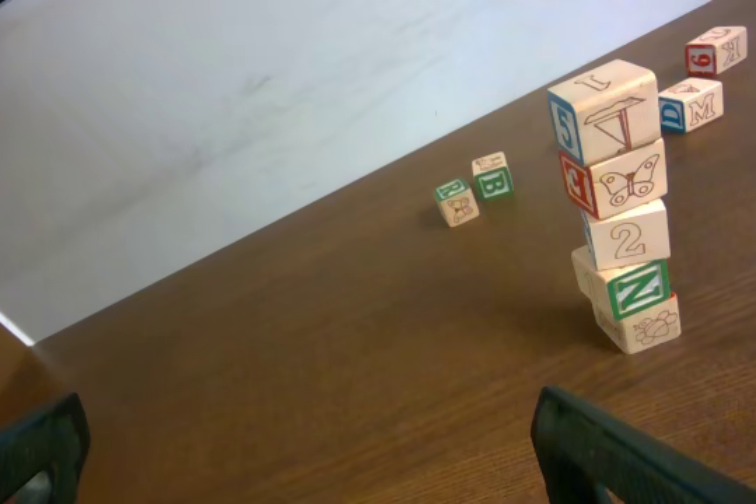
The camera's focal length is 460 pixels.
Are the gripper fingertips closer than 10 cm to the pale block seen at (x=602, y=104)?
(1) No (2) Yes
1
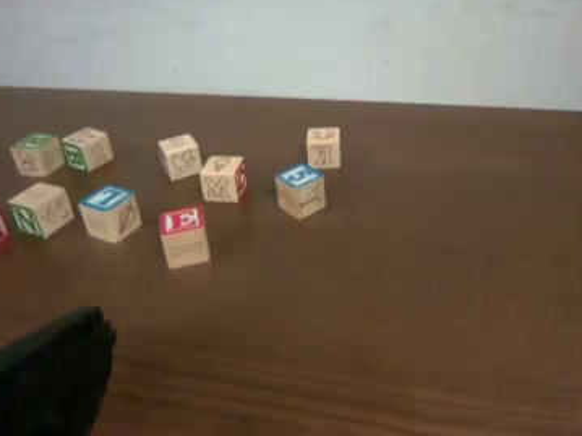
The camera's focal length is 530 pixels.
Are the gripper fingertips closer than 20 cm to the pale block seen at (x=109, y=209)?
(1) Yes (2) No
2
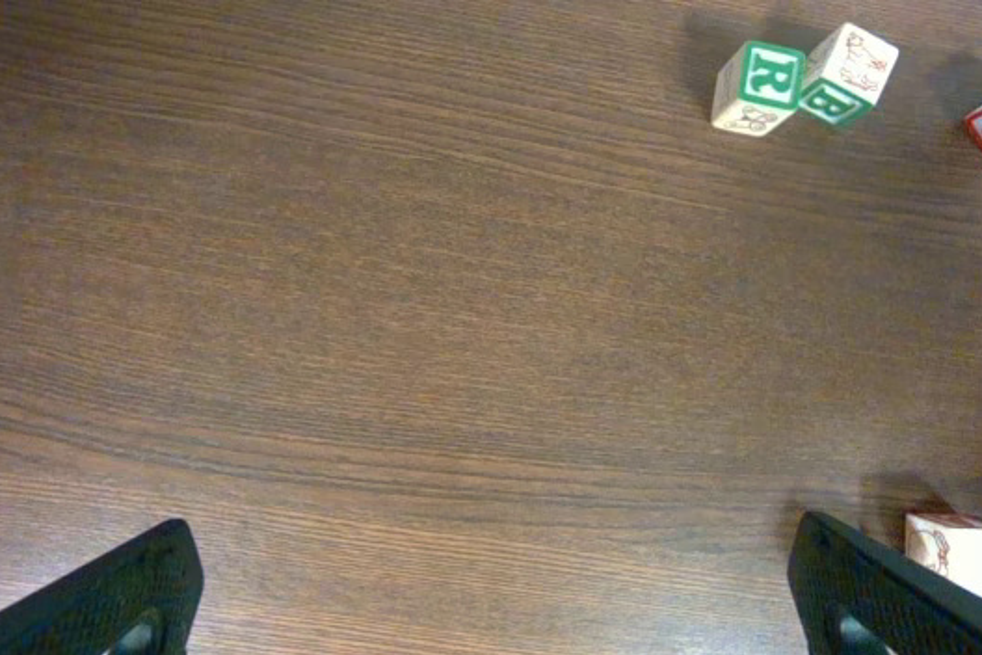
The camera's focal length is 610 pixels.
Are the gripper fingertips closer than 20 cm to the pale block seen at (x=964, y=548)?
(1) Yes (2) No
2
